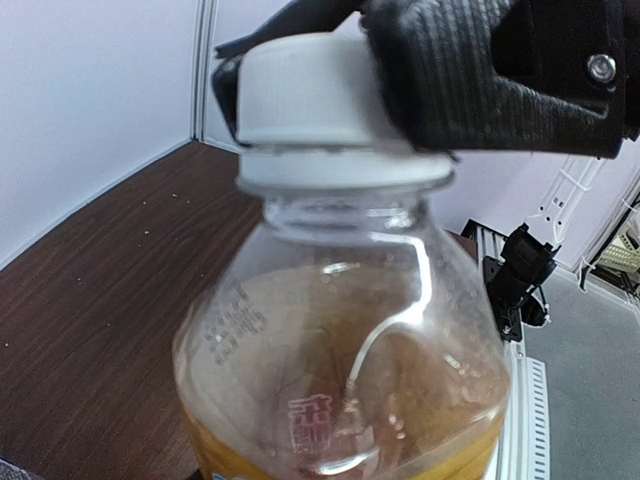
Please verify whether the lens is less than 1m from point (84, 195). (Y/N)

Y

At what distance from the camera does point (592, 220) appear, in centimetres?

58.5cm

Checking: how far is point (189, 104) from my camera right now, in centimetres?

72.7cm

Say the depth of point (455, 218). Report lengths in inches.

29.0in

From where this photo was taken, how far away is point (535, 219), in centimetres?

42.9cm

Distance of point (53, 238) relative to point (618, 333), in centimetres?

111.1cm

